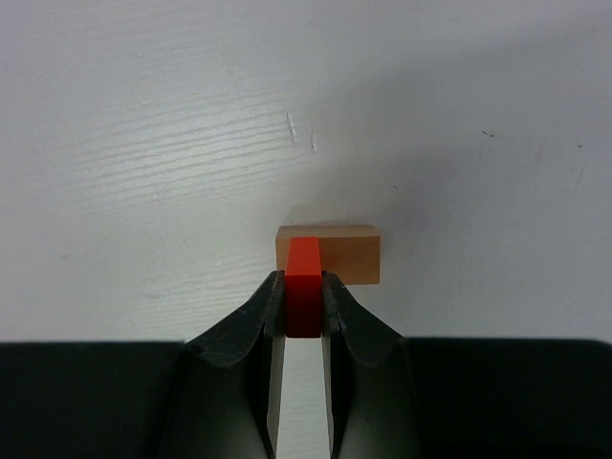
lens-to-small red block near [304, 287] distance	13 cm
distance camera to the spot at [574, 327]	21 cm
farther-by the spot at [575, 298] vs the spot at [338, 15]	3 cm
